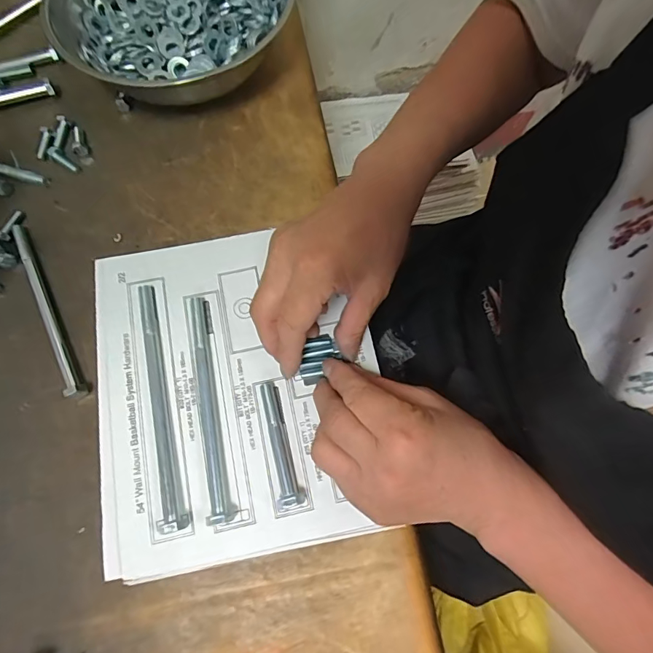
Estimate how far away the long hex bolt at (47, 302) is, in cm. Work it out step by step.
Edges: (22, 223), (77, 394)
Physical span ≈ 14.7 cm
Apparent span = √((77 - 22)² + (394 - 223)²) = 180 px
Focal length ≈ 420 px
Distance from the camera = focal length × physical span / apparent span = 420 × 14.7 / 180 = 34.3 cm
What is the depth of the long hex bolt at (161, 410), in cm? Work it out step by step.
Edges: (153, 286), (172, 533)
Physical span ≈ 17.0 cm
Apparent span = √((172 - 153)² + (533 - 286)²) = 248 px
Distance from the camera = focal length × physical span / apparent span = 420 × 17.0 / 248 = 28.8 cm
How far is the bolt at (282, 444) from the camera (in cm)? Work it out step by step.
Edges: (263, 383), (293, 506)
Physical span ≈ 8.4 cm
Apparent span = √((293 - 263)² + (506 - 383)²) = 127 px
Distance from the camera = focal length × physical span / apparent span = 420 × 8.4 / 127 = 27.8 cm
